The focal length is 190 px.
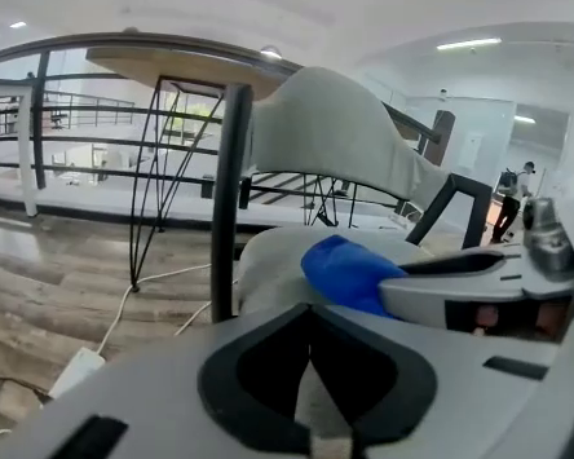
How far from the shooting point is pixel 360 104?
16.35 inches

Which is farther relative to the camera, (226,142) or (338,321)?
(226,142)

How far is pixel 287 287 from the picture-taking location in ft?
0.703

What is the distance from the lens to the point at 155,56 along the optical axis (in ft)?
0.953

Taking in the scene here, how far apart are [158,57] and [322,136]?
41.7 centimetres

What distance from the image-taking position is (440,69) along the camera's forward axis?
239.9cm

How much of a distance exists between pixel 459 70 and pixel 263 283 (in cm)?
471.4

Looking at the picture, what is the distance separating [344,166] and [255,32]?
5.456 metres

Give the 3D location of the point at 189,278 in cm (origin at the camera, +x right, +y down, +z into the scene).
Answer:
(-39.8, 20.4, 76.1)

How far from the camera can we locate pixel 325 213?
1.019m

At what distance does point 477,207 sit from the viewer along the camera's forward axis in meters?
0.300

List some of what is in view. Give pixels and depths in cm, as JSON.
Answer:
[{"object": "cloth", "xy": [350, 270], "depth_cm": 15.6}]

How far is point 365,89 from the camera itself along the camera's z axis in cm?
41.8

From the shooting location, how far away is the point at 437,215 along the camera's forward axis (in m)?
0.393

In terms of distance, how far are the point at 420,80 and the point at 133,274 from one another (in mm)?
5194

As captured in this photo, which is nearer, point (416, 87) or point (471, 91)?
point (471, 91)

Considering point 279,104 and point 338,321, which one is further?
point 279,104

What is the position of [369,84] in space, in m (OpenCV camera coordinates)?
(1.699, -3.049, 3.276)
